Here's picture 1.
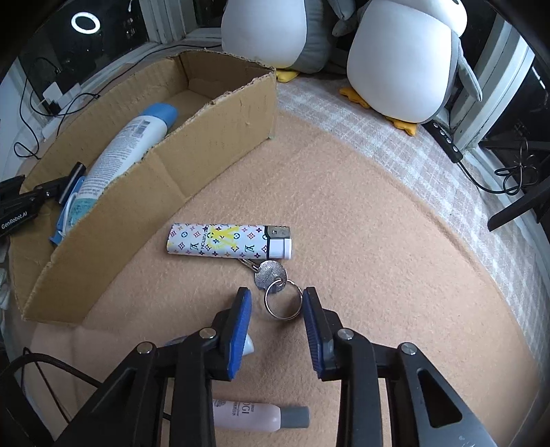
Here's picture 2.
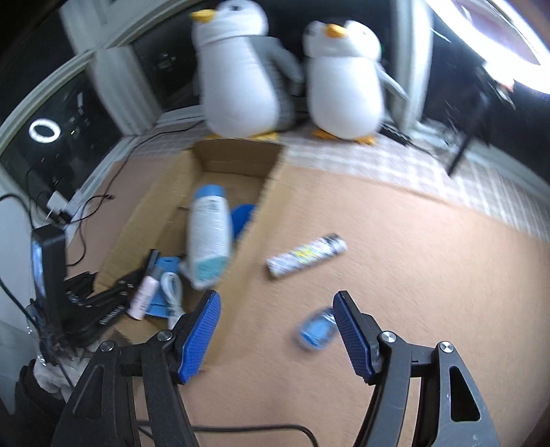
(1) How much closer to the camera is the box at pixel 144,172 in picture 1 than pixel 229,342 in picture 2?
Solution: 102 mm
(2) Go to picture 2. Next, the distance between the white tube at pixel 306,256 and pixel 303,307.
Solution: 52 mm
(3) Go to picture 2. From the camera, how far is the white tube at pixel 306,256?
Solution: 217 mm
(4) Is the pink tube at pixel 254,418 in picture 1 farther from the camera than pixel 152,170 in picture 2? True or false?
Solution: false
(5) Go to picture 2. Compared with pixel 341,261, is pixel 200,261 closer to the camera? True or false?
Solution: true
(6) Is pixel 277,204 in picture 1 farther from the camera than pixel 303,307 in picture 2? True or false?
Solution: false
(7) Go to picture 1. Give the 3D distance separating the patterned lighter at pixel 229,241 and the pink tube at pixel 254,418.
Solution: 107 mm
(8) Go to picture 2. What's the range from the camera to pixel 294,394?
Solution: 161 mm
